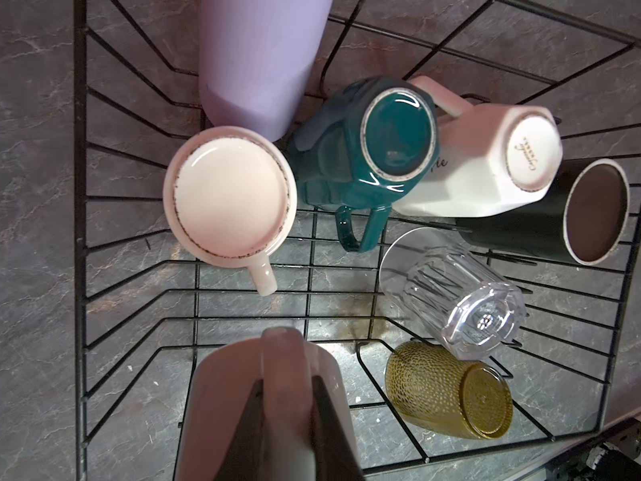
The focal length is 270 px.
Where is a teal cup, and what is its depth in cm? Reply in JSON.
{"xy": [363, 151], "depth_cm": 14.6}
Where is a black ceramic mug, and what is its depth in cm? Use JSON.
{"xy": [569, 227], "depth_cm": 21.0}
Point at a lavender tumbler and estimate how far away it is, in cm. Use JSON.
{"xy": [259, 37], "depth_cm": 12.9}
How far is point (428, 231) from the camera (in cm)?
26.4
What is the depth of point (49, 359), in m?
0.250
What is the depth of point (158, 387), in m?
0.276
